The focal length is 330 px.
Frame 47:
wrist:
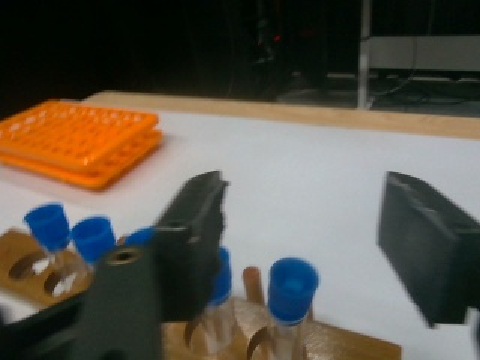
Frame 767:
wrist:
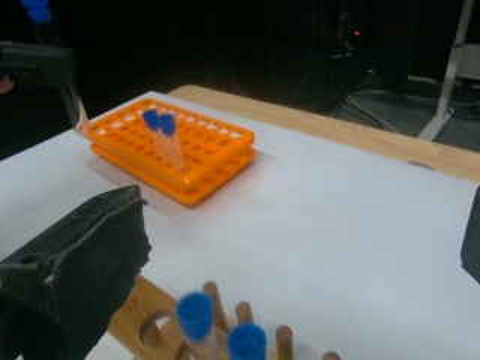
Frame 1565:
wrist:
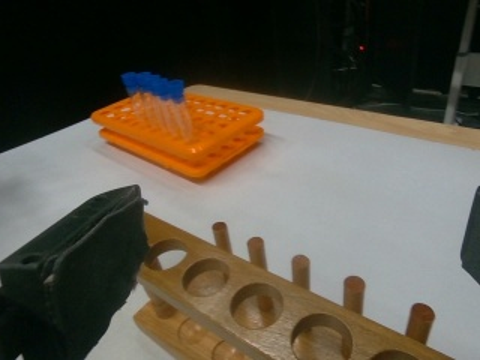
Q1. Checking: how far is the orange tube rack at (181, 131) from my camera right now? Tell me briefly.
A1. Somewhere near 36.7 cm.

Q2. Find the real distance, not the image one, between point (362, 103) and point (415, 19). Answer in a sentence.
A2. My estimate is 66.4 cm.

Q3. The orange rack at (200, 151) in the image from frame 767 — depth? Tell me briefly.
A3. Estimated at 40.2 cm.

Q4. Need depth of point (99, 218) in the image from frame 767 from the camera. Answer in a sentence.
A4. I'd estimate 7.4 cm.

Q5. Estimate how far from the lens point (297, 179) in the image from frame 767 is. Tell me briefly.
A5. About 40.8 cm from the camera.

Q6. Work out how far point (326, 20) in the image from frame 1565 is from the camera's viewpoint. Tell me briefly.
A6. Around 144.7 cm.

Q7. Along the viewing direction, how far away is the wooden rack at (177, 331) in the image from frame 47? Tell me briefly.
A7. Roughly 13.7 cm from the viewpoint.

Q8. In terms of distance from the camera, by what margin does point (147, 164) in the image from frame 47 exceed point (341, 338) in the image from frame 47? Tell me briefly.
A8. by 30.8 cm

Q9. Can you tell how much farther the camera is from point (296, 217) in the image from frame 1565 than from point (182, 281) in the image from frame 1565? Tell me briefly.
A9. Close to 15.2 cm.

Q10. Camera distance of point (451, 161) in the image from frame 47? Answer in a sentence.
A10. Point (451, 161) in the image from frame 47 sits about 32.8 cm away.

